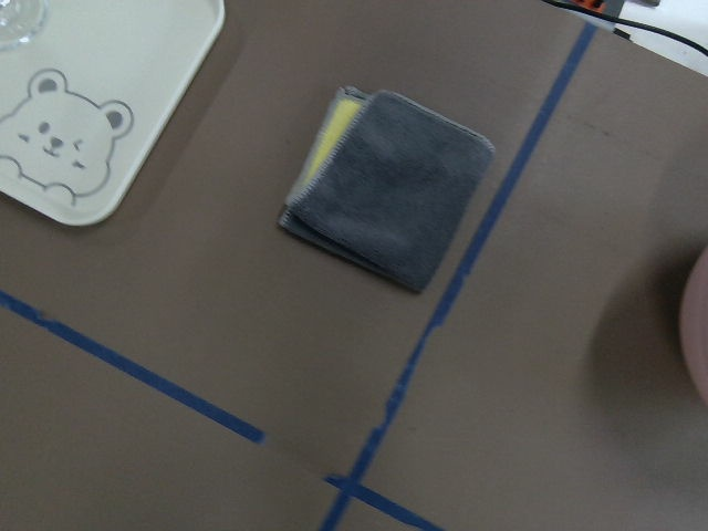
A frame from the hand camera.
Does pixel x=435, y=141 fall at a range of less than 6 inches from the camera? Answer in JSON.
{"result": false}
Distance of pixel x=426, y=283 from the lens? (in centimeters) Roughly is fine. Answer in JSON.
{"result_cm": 38}
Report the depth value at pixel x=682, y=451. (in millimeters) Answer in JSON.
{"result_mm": 367}
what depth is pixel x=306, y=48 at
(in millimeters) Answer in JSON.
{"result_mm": 408}
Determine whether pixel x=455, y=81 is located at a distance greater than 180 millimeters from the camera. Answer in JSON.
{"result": true}
